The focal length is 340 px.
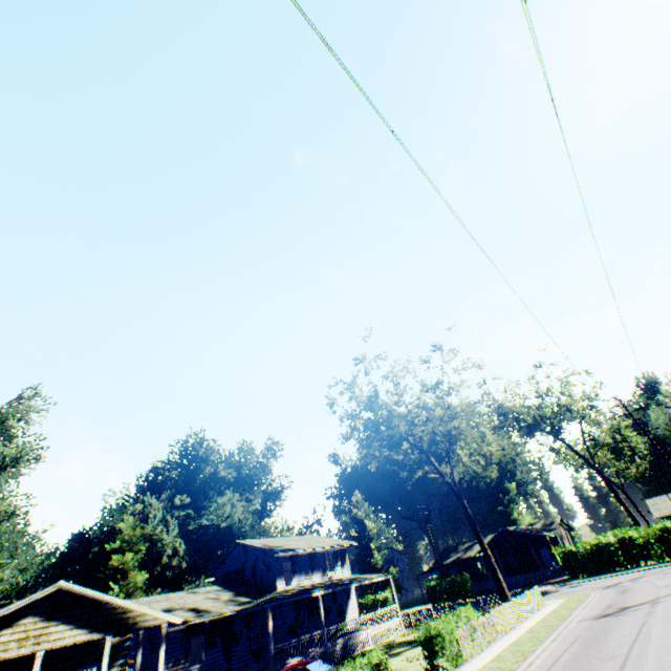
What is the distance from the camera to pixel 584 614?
797 inches

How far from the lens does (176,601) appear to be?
26312mm

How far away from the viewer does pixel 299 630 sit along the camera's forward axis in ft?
95.4

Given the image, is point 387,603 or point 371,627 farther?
point 387,603

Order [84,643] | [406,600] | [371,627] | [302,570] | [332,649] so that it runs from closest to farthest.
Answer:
[84,643]
[332,649]
[371,627]
[302,570]
[406,600]

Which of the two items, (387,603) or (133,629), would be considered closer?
(133,629)

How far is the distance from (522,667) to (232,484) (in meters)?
47.1

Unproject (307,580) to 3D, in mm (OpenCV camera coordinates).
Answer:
(-2668, 23510, 32219)

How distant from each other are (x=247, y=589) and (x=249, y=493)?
19778mm

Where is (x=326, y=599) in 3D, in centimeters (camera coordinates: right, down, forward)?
(-87, 2562, 3259)

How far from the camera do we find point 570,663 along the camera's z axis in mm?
13148

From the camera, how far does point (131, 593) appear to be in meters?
35.0

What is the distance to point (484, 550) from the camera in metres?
27.4

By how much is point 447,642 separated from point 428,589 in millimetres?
38264

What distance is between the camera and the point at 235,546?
115 feet

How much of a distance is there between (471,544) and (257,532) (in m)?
38.0

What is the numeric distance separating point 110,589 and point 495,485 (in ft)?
229

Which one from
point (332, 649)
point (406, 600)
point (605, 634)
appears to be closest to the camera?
point (605, 634)

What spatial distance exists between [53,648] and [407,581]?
79988mm

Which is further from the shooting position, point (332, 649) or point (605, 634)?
point (332, 649)

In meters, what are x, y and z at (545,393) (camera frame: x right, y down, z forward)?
(30.66, 8.49, 48.94)

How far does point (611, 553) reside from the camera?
35.9 meters

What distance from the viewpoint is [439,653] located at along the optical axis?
51.5 feet
